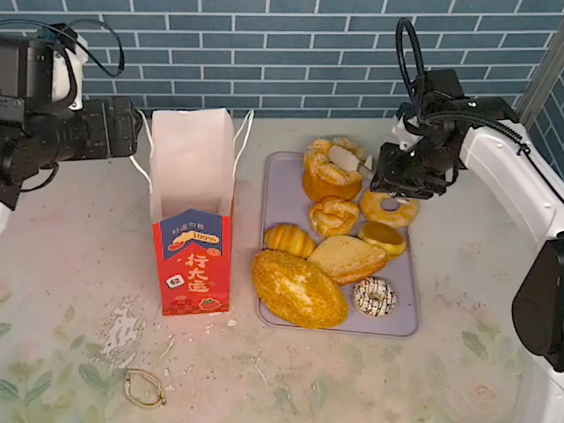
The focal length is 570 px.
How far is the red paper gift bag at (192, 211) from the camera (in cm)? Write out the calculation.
Opposite edges: (192, 105), (192, 317)
Real span ≈ 34.7 cm
Apparent span = 317 − 105 = 212 px
Distance = focal length × real span ÷ apparent span = 570 × 34.7 ÷ 212 = 93.3 cm
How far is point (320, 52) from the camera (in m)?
1.141
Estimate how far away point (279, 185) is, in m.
1.136
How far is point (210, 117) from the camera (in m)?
0.895
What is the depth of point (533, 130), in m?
1.270
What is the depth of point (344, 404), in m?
0.857
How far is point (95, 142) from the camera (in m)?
0.624
